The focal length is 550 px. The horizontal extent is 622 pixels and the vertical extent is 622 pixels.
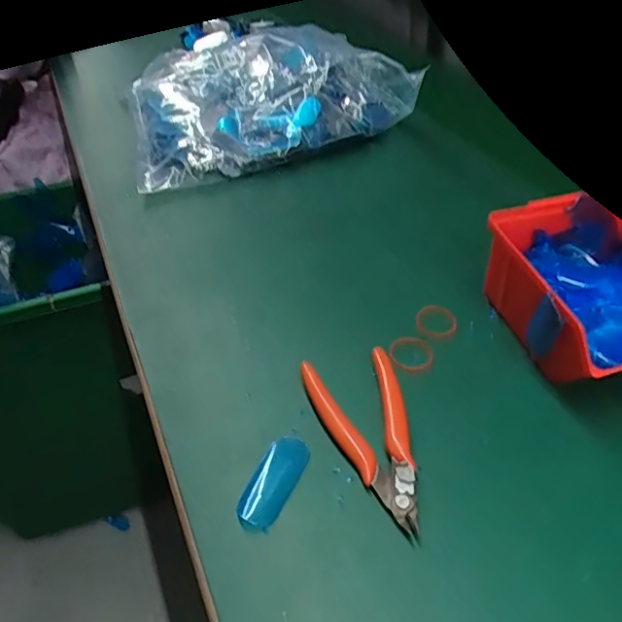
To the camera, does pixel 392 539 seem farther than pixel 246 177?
No

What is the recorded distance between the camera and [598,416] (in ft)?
1.13

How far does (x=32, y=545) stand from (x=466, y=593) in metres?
1.12

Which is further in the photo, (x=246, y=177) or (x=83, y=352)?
(x=83, y=352)

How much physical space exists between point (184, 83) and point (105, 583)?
962 mm

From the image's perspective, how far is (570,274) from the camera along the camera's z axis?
0.39 m

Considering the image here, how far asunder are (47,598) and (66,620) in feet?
0.20

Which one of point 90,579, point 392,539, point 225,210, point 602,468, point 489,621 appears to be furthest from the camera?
point 90,579

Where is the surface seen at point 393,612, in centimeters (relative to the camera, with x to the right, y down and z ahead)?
(3.9, 14.2, 26.0)

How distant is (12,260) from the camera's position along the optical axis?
36.44 inches

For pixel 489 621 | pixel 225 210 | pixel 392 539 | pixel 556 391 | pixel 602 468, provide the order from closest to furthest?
pixel 489 621 < pixel 392 539 < pixel 602 468 < pixel 556 391 < pixel 225 210

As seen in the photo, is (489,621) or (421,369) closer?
(489,621)

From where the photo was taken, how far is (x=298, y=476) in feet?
1.03

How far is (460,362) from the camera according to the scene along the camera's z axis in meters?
0.38

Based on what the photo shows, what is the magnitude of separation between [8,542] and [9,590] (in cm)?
9.1

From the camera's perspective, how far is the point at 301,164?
567 millimetres

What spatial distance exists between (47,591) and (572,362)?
1.16m

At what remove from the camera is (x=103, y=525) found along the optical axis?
1134 millimetres

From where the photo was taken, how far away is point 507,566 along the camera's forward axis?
0.900ft

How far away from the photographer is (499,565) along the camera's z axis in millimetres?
274

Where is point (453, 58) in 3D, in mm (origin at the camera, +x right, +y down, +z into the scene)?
(145, -256, 561)

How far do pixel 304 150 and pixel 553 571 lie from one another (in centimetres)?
43.9

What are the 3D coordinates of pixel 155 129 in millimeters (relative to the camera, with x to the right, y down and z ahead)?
(-164, -192, 586)
